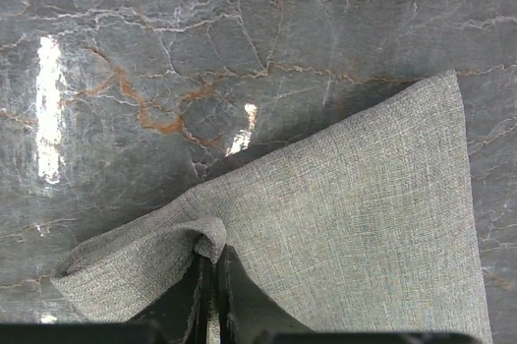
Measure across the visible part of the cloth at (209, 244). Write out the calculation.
Real span ≈ 17.9 cm
Edge pixels: (61, 263), (471, 212)
Span in pixels = sqrt((471 - 61)^2 + (263 - 212)^2) = 413 px
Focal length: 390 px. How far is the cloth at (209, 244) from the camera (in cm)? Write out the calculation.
Distance = focal length * real span / span in pixels = 390 * 17.9 / 413 = 16.9 cm
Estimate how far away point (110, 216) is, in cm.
15.6
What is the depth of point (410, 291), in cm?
18.5
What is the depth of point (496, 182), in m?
0.175
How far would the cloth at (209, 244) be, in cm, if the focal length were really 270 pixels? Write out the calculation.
Distance = focal length * real span / span in pixels = 270 * 17.9 / 413 = 11.7 cm
